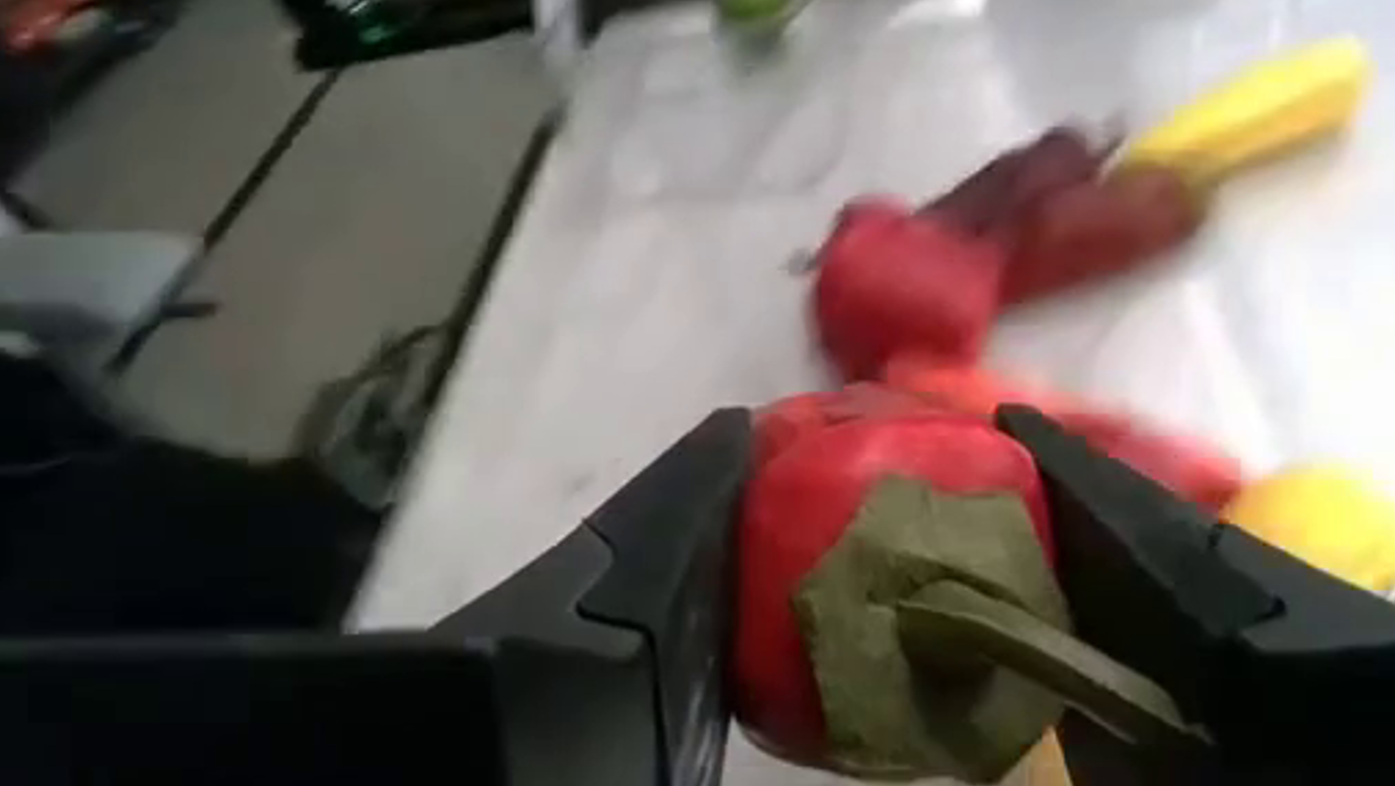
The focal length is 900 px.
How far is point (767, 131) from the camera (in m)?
0.56
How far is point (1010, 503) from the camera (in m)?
0.08
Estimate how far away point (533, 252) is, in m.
0.53
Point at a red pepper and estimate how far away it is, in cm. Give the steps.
Location: (908, 279)
Endpoints: (819, 271), (984, 334)
Size in the image = √((984 - 819)² + (334 - 271)²) = 177 px
Physical size ≈ 7.2 cm
Depth = focal length × physical size / size in the image = 900 × 7.2 / 177 = 36.6 cm
